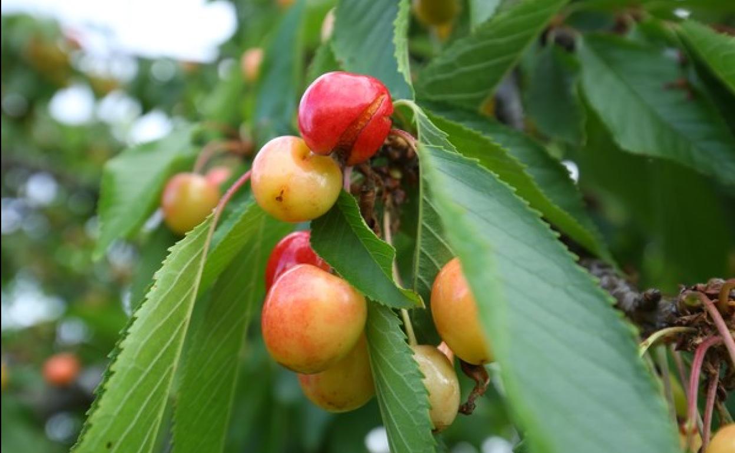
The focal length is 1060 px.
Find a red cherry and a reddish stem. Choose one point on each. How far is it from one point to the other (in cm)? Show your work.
Red cherry: at (346, 116), depth ≈ 23.4 cm
Reddish stem: at (695, 385), depth ≈ 23.5 cm
Gap in the image plane ≈ 9.8 cm
Depth gap = 23.5 - 23.4 = 0.1 cm
Total distance = √(gap in the image plane² + depth gap²) = √(9.8² + 0.1²) = 9.8 cm
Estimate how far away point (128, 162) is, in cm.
35.7
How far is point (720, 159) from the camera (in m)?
0.312
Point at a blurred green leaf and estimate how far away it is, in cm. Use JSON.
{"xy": [139, 184], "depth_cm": 34.8}
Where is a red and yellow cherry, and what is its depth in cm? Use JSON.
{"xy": [311, 319], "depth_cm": 23.0}
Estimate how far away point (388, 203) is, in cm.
27.6
